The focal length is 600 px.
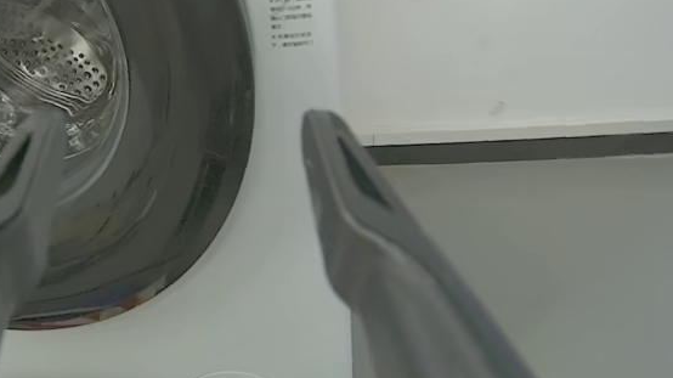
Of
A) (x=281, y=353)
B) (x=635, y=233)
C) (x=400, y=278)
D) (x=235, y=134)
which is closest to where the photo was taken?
(x=400, y=278)

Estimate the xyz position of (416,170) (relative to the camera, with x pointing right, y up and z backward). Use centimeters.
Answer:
(14.0, 3.9, -118.6)

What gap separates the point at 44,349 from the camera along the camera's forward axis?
590 mm

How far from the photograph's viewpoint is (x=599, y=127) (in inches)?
45.99

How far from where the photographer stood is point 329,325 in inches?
22.80

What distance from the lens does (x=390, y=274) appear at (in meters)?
0.08

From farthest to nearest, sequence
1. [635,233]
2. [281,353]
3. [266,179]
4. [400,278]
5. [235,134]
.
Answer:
[635,233]
[281,353]
[266,179]
[235,134]
[400,278]

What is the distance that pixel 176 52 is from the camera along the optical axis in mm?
386

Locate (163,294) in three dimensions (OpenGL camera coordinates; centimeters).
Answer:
(-15.9, -9.9, -55.3)

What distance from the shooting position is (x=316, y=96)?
0.45m

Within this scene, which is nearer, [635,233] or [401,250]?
[401,250]

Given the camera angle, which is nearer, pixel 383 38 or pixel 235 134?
pixel 235 134

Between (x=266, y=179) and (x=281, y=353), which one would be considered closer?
(x=266, y=179)

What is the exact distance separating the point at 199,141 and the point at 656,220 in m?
0.85

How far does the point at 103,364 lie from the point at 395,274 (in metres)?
0.60

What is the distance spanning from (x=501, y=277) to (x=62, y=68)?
69.5 cm

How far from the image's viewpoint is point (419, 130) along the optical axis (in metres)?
1.16

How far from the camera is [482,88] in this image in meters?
1.12

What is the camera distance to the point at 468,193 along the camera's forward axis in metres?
1.12

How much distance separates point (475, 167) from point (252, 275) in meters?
0.74

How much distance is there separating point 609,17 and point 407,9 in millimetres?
318

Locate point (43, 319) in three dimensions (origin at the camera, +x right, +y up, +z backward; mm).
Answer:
(-255, -119, -504)

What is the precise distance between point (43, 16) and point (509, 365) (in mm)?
476
